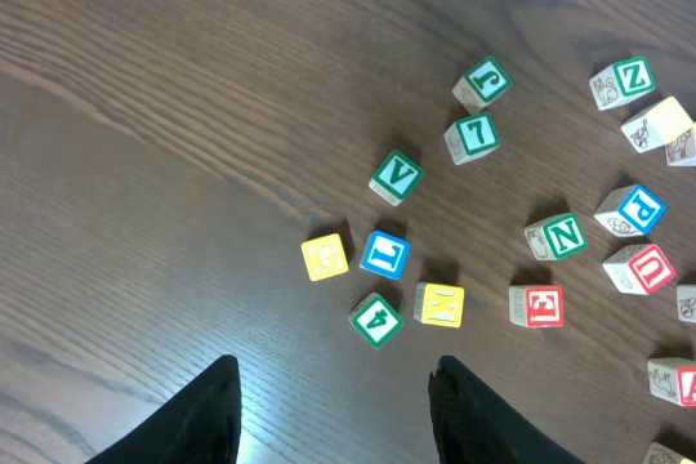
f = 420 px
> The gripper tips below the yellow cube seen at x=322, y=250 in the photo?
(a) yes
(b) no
a
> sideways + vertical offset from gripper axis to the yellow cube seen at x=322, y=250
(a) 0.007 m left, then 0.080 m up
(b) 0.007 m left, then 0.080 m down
b
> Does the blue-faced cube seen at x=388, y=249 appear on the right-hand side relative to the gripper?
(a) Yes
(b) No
a
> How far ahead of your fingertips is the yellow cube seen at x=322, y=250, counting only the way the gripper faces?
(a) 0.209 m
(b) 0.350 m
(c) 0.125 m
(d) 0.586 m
a
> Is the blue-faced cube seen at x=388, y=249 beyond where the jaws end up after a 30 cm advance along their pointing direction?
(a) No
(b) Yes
a
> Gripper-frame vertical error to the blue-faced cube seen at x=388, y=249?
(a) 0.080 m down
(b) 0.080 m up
a
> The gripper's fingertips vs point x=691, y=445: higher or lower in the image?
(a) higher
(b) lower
a
